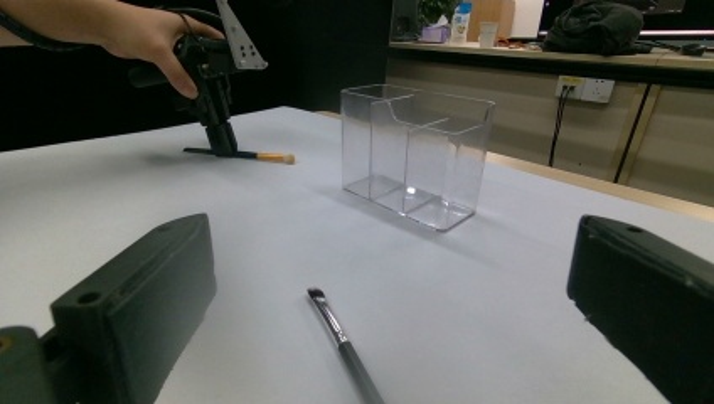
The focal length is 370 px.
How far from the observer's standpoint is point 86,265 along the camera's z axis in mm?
260

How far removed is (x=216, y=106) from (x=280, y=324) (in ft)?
1.072

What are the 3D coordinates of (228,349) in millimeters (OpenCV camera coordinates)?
(-68, 79, 194)

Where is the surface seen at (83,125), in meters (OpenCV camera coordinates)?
(-0.700, -0.194, 0.930)

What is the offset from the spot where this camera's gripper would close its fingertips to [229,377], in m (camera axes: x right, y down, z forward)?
(-0.071, 0.080, 0.066)

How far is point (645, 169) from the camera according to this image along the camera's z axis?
125.4cm

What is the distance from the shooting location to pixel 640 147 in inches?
48.98

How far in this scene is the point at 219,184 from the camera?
391 millimetres

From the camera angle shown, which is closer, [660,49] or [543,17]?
[660,49]

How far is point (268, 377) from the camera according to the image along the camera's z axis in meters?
0.179

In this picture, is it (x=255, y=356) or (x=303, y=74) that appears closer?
(x=255, y=356)

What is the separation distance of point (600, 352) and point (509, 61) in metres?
1.102

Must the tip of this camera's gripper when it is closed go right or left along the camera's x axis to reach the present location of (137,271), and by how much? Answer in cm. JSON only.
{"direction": "left", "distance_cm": 4.4}

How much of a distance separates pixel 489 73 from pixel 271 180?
1359 millimetres

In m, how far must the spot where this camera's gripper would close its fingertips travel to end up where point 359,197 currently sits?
0.252

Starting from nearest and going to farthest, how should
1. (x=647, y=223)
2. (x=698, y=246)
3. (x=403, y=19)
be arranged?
(x=698, y=246) → (x=647, y=223) → (x=403, y=19)

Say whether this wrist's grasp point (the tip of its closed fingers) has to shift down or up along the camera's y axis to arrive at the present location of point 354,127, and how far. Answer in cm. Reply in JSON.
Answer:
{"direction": "up", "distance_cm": 7.5}

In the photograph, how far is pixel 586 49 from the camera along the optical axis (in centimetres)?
122.9

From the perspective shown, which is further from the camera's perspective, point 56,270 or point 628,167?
point 628,167

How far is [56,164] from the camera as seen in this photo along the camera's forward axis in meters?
0.440

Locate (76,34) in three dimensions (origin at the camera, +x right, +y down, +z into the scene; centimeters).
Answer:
(-27.6, -16.4, 35.8)

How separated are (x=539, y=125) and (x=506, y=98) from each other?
17.1 centimetres

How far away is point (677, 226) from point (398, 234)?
9.77 inches

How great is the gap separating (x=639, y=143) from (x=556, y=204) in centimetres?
119.2

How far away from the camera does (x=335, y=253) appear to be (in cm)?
27.7

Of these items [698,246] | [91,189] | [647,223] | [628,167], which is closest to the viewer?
[698,246]

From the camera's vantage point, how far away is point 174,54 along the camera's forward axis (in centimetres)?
39.2
